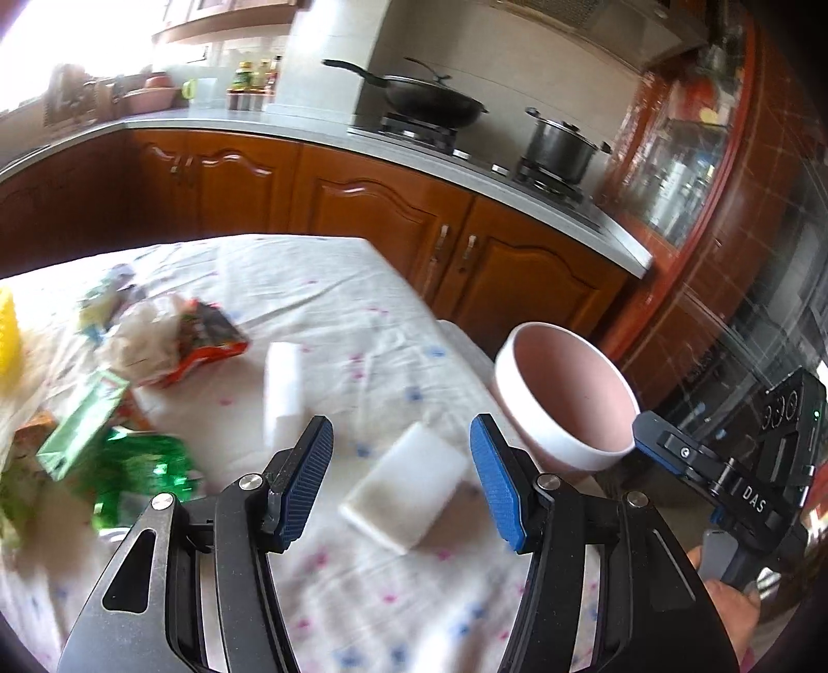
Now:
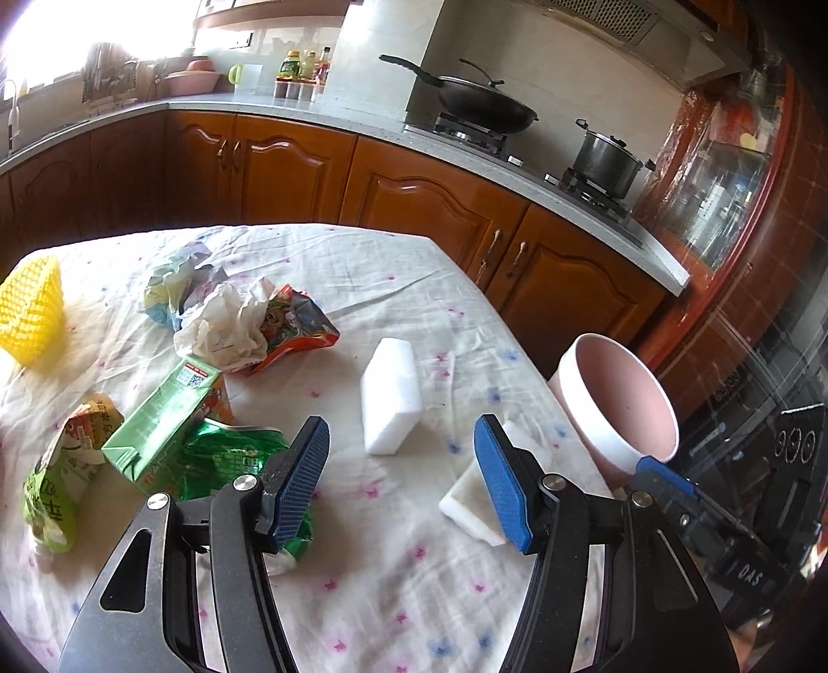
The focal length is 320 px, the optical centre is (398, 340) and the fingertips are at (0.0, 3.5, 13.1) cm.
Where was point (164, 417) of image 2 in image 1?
[83, 426]
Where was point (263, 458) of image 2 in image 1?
[166, 462]
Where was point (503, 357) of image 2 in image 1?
[428, 354]
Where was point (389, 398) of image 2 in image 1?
[278, 404]
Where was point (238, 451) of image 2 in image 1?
[144, 455]
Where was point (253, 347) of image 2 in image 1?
[164, 359]
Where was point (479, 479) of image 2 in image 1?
[381, 484]
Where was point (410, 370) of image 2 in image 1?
[297, 374]
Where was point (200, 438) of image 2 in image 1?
[112, 443]
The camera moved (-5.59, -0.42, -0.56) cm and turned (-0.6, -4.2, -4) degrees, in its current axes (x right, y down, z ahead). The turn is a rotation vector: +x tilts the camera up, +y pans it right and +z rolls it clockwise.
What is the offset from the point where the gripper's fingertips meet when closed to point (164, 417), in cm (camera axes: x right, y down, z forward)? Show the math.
Match in image 1: (83, 426)
Lens distortion: too large to triangulate
Estimated depth ≈ 13.2 cm
Right of the camera ≈ -12.3 cm
Down from the camera ≈ 4.0 cm
From the fingertips = (right, down, depth) − fingertips = (-12.3, 4.0, 13.2) − (0.0, 3.5, 13.1) = (-12.3, 0.5, 0.1) cm
Between the fingers? no
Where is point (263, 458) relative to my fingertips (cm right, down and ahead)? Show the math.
Match in image 1: (166, 462)
Lens distortion: too large to triangulate
Estimated depth ≈ 15.1 cm
Right of the camera ≈ -7.2 cm
Down from the camera ≈ 6.3 cm
From the fingertips = (right, down, depth) − fingertips = (-7.2, 6.3, 15.1) − (0.0, 3.5, 13.1) = (-7.2, 2.8, 2.0) cm
Between the fingers? no
